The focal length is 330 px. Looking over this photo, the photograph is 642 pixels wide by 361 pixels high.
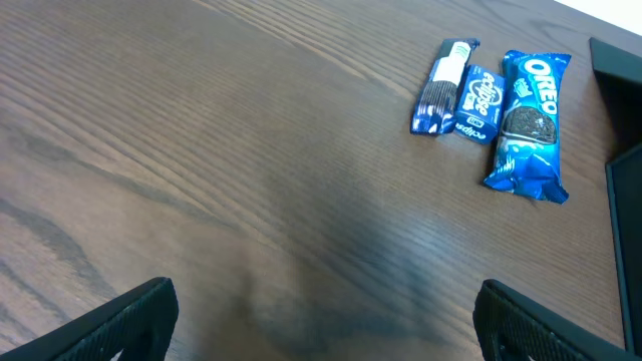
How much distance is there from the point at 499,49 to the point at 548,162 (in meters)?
0.21

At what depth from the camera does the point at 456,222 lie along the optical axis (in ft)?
0.77

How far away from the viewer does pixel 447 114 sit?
0.26 meters

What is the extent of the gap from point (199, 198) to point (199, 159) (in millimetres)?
30

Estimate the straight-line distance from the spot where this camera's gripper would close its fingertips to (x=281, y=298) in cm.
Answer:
9.8

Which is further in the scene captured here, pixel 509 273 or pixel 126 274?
pixel 509 273

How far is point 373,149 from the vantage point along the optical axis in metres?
0.26

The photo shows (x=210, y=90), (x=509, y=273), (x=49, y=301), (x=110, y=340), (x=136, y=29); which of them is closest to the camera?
(x=110, y=340)

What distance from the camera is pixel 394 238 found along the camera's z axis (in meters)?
0.22

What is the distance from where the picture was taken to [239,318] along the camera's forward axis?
0.17 meters

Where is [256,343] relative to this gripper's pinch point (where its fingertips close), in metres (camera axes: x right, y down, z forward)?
(-0.034, 0.052, 0.075)

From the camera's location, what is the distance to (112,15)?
285 mm

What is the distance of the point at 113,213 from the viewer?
0.632 ft

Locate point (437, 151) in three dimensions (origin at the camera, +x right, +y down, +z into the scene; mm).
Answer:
(94, -24, 267)

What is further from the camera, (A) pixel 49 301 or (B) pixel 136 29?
(B) pixel 136 29

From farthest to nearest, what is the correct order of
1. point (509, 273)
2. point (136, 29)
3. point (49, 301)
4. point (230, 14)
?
1. point (230, 14)
2. point (136, 29)
3. point (509, 273)
4. point (49, 301)

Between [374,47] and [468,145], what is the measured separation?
13.8 cm

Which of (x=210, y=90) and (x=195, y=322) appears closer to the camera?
(x=195, y=322)

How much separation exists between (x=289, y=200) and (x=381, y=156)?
0.271ft

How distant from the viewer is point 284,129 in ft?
0.82

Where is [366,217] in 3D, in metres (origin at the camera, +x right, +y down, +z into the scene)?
(0.030, 0.025, 0.223)

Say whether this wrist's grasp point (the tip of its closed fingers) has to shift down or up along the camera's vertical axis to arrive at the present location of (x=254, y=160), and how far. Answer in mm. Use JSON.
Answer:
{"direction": "up", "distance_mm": 48}

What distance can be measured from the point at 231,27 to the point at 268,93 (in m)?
0.09

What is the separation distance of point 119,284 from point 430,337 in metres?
0.18

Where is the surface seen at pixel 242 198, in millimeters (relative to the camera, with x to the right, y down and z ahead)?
(-53, 11, 213)

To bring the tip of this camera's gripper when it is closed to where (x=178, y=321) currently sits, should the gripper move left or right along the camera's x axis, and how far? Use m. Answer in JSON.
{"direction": "left", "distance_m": 0.075}

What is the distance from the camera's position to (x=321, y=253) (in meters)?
0.20
